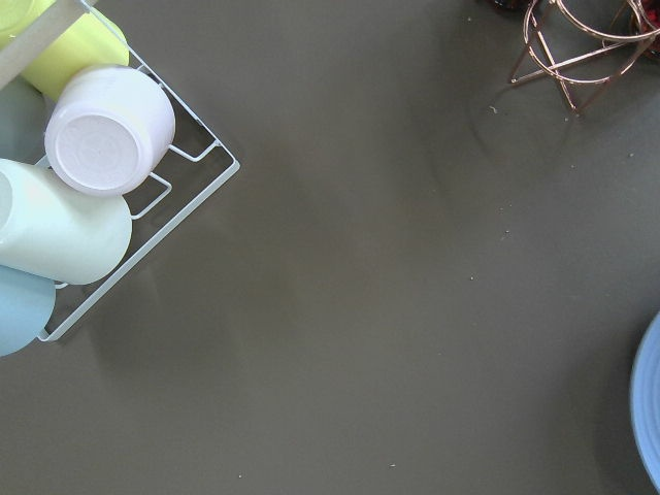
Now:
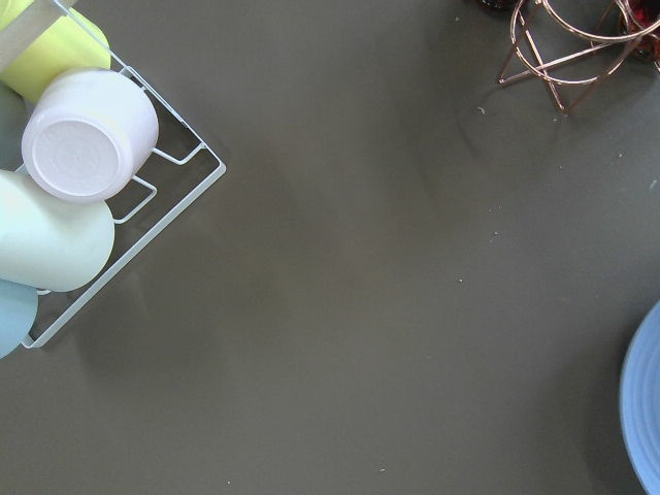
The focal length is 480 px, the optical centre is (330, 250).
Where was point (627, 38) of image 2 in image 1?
[639, 38]
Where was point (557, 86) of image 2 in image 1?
[569, 85]
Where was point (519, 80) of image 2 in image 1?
[531, 80]
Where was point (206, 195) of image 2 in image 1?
[220, 192]
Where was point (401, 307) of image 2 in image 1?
[412, 304]
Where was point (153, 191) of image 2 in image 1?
[168, 187]
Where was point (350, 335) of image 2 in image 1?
[361, 331]
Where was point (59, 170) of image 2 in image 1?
[81, 164]
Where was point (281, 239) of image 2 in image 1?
[293, 236]
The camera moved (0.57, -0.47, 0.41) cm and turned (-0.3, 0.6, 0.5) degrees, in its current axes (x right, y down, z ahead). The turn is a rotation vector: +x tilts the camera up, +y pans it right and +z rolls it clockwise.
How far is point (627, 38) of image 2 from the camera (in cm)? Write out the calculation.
Same point in image 1: (639, 38)
Lens distortion: small
Corrected for the turn = (639, 38) rotated by (0.3, -0.6, -0.5) degrees = (631, 34)
Shift in x = 631 − 627 = 4 px, too small to triangulate
Depth by eye ≈ 28.7 cm
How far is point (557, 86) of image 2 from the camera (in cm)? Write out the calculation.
Same point in image 1: (569, 85)
Lens distortion: small
Corrected for the turn = (569, 85) rotated by (0.3, -0.6, -0.5) degrees = (562, 81)
Shift in x = 562 − 557 = 5 px, too small to triangulate
Depth by eye ≈ 40.5 cm
